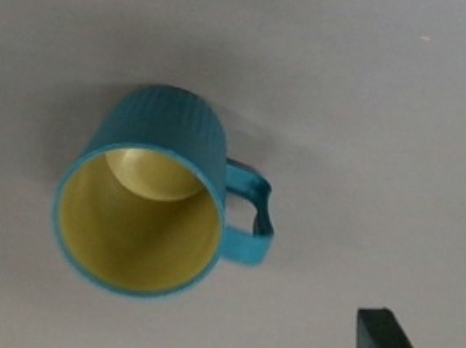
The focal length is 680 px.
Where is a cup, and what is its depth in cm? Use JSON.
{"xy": [141, 226], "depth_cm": 38.3}
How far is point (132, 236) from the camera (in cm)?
37.0
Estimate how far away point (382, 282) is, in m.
0.42
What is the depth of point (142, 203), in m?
0.41
